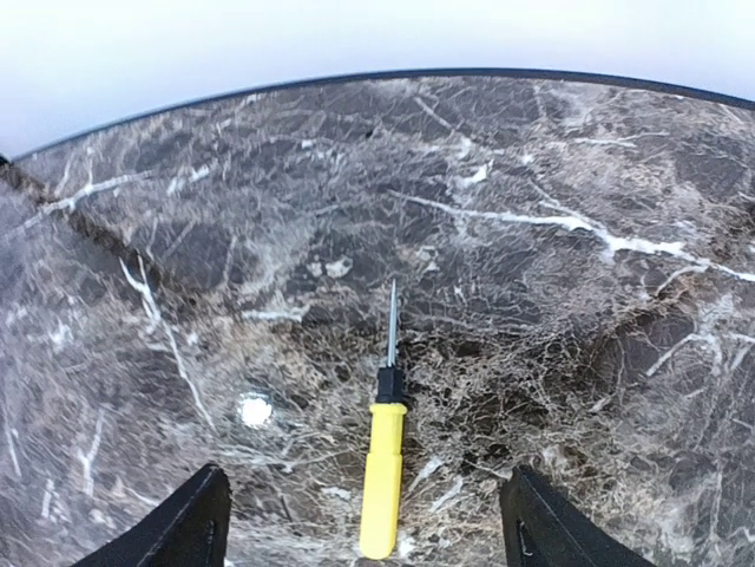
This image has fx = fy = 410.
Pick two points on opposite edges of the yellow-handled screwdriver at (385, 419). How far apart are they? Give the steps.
Actual span ≈ 1.5 cm
Edge pixels: (373, 418), (402, 421)
Span in pixels = √((402 - 373)² + (421 - 418)²) = 29 px
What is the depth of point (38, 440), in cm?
25.4
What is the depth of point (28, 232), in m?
0.361
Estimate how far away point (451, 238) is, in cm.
23.8
